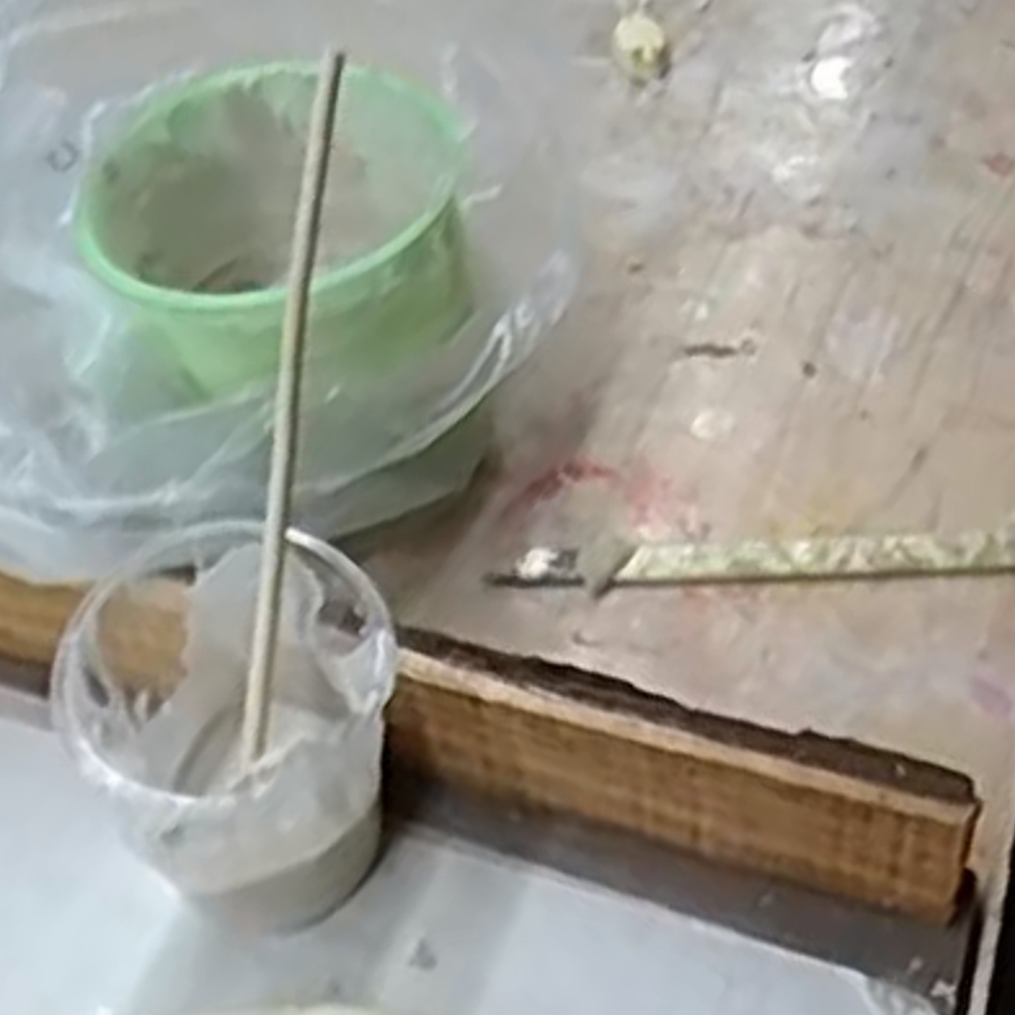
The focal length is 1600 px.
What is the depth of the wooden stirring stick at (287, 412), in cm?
33.2
